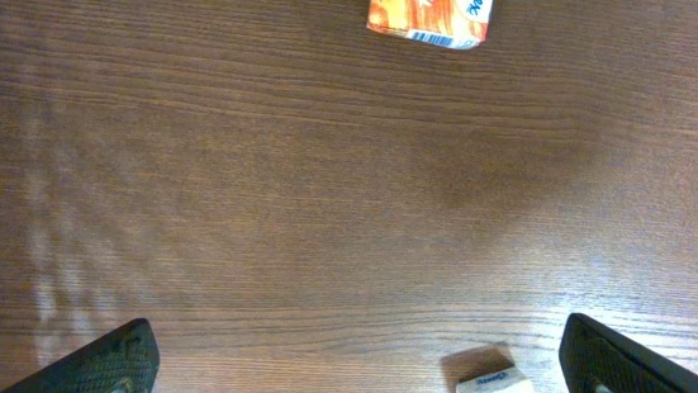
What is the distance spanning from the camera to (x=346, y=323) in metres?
0.307

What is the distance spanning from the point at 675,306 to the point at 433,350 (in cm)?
20.0

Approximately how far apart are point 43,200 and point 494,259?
0.319 m

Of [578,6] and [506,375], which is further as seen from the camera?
[506,375]

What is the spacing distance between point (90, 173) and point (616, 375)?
1.007 ft

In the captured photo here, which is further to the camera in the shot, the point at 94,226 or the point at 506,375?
the point at 506,375

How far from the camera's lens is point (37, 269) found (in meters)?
0.288

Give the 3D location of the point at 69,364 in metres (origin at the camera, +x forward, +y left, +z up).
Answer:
(0.072, 0.048, -0.029)

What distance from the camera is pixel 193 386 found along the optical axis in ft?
1.013

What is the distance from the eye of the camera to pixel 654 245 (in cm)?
31.0

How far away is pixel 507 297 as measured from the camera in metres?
0.310

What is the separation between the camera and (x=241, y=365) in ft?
1.010

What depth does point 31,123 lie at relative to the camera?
0.273m

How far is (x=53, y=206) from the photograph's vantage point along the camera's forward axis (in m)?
0.282

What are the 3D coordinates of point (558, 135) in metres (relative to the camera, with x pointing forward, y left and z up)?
(0.292, -0.152, 0.045)

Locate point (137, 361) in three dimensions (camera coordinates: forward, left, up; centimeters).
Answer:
(8.9, 4.5, -3.5)

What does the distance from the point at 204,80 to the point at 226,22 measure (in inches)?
1.58

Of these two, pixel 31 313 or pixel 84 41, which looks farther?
pixel 31 313

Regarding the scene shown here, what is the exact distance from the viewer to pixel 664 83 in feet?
0.949

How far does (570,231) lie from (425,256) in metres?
0.113

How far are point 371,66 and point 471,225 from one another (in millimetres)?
134
